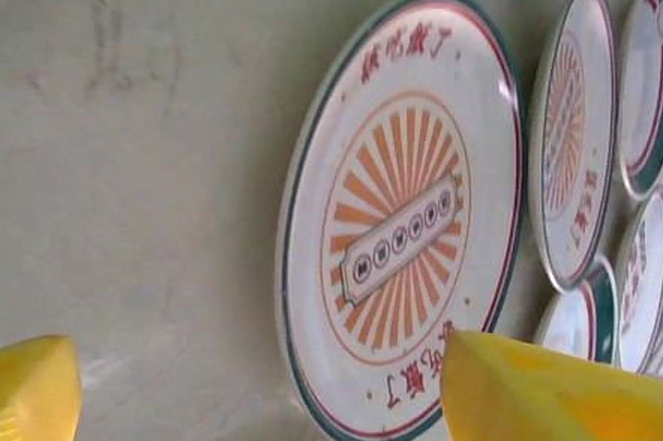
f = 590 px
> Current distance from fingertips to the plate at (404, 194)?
around 162 millimeters
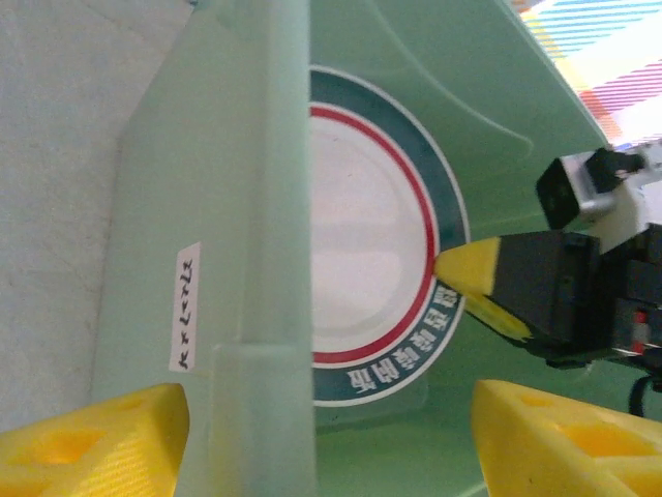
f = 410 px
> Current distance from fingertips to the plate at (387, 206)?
around 169 millimeters
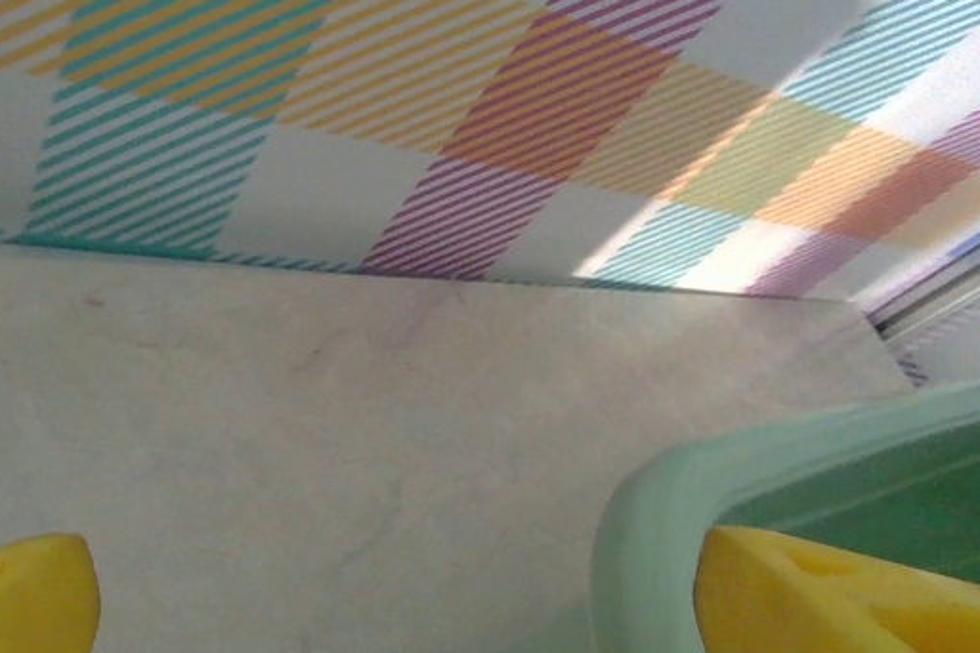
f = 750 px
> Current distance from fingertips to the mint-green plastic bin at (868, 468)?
around 145 millimeters
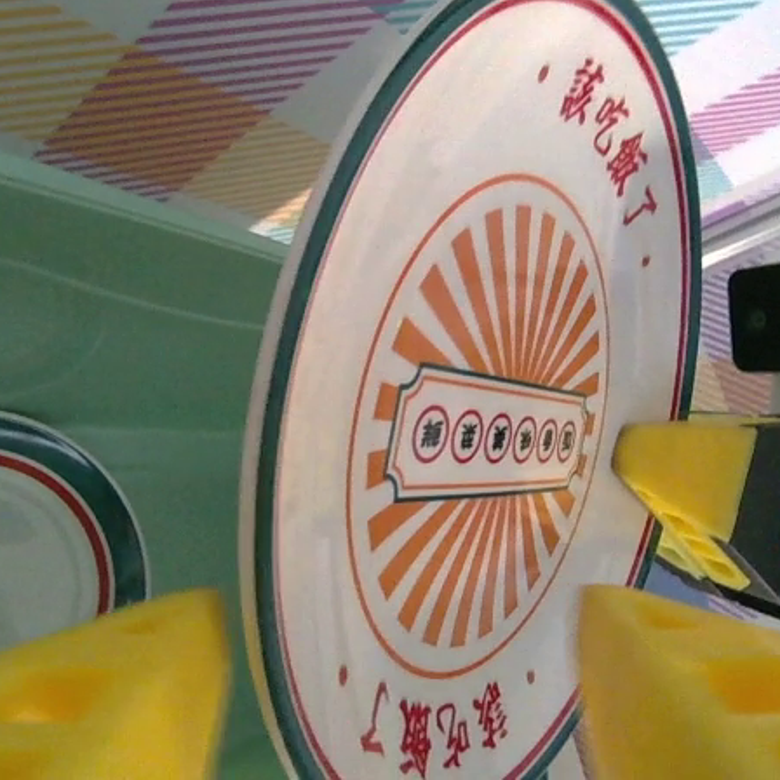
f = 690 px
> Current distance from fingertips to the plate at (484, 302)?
around 69 millimeters
